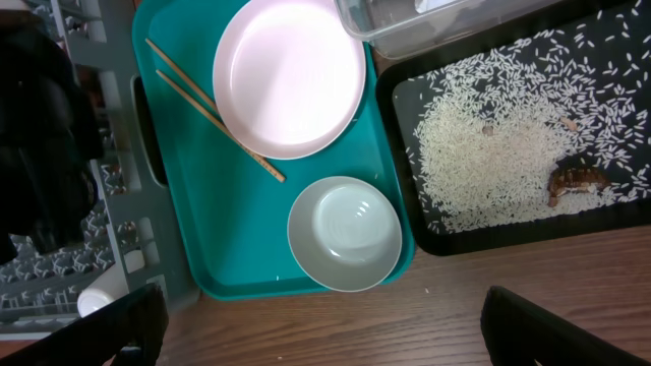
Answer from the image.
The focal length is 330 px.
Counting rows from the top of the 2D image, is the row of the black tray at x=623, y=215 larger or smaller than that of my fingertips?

smaller

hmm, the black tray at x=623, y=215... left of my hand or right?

right

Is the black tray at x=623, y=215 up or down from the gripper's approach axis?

down

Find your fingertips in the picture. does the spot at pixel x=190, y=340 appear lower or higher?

lower

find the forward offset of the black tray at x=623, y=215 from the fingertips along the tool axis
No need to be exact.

17cm

